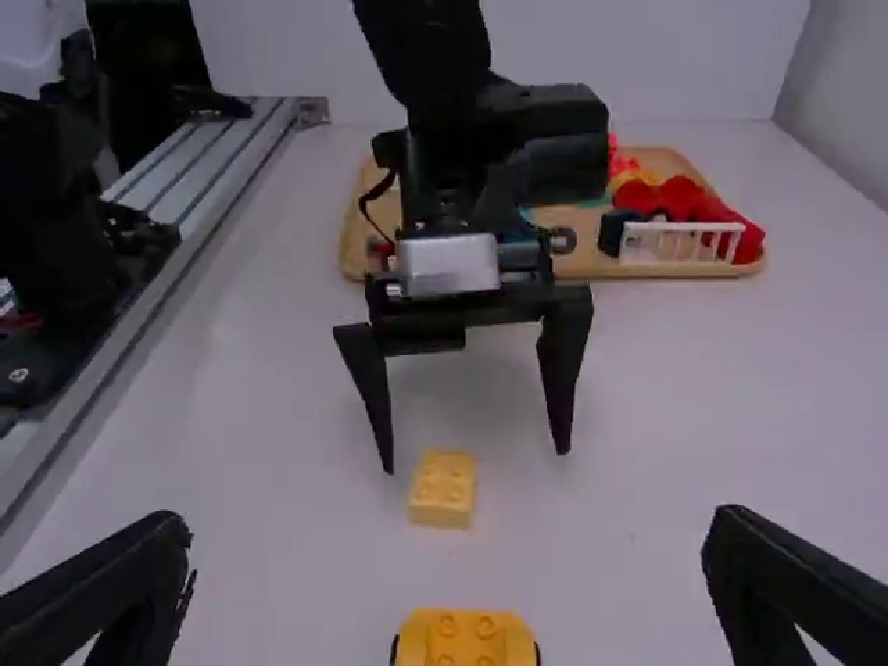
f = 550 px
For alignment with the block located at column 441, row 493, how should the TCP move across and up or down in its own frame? left: 3 millimeters, then down: 126 millimeters
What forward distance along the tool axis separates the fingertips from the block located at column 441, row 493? 153 millimeters
